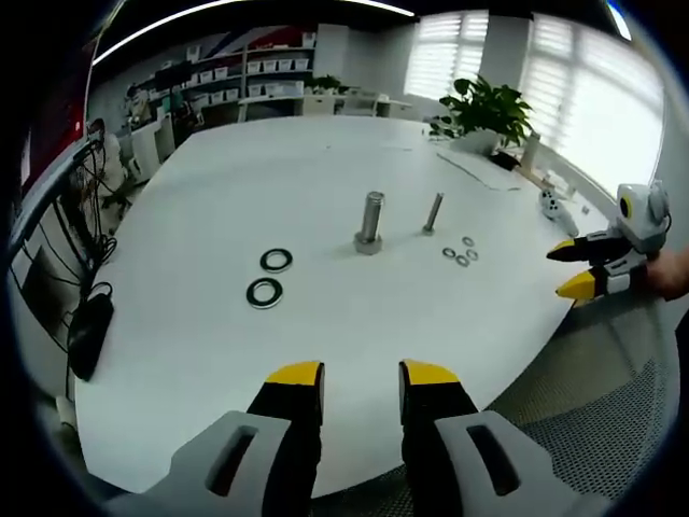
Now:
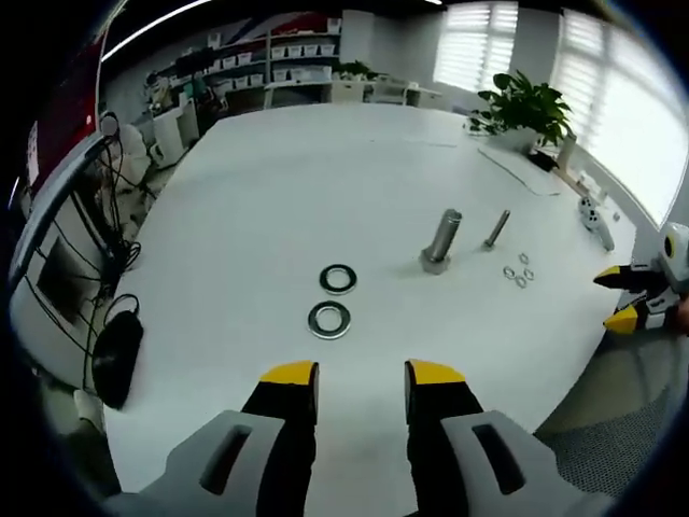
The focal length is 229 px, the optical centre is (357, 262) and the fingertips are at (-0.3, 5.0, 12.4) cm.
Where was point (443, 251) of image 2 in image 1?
[372, 231]
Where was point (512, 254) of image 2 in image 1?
[455, 237]
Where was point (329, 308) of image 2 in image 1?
[264, 283]
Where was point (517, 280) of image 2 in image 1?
[458, 259]
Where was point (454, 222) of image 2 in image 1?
[377, 202]
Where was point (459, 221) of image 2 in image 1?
[381, 200]
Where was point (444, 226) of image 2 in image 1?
[369, 208]
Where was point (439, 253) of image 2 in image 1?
[370, 234]
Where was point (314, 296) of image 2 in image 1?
[254, 275]
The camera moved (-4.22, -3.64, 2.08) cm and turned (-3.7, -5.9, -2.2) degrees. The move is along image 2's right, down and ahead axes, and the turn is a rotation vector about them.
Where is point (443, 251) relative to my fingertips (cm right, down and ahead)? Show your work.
Match in image 1: (372, 231)
Lens distortion: too large to triangulate
Depth by eye ≈ 21.8 cm
Right of the camera ≈ 8.6 cm
Down from the camera ≈ -1.1 cm
From the fingertips = (right, down, depth) - fingertips = (8.6, -1.1, 21.8) - (-0.3, 5.0, 12.4) = (8.9, -6.1, 9.4) cm
Between the fingers? no
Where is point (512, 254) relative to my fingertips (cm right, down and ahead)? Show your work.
Match in image 1: (455, 237)
Lens distortion: noticeable, but triangulation still works here
With the camera's turn undone = (455, 237) rotated by (3.7, 5.9, 2.2) degrees = (487, 225)
Parallax in y = 225 - 254 = -29 px
Pixels from centre = 225 - 262 = -37 px
Depth = (focal length × move down - pixels from centre × move ahead) / parallax = (229 × (-3.64) - (-37) × 2.08) / (-29) = (-833.56 - (-76.96)) / (-29) = -756.6 / (-29) = 26.1 cm
Right of the camera ≈ 21.3 cm
Down from the camera ≈ -1.0 cm
From the fingertips = (right, down, depth) - fingertips = (21.3, -1.0, 26.1) - (-0.3, 5.0, 12.4) = (21.6, -6.0, 13.7) cm
Between the fingers? no
